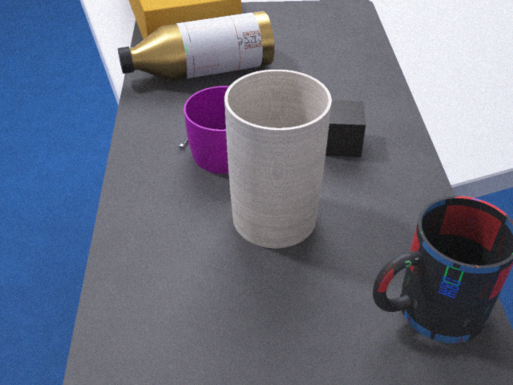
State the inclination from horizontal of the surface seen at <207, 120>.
84°

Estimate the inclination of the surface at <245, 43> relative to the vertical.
25°

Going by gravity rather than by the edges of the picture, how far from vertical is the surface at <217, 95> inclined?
1°

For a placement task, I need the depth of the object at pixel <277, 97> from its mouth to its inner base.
5 inches

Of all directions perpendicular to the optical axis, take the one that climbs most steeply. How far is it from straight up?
43°

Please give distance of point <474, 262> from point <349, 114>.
8 inches

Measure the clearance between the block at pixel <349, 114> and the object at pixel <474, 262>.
6 inches

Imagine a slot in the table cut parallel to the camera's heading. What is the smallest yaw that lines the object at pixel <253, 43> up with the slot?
72°

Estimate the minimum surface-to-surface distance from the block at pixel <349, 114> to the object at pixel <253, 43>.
5 inches

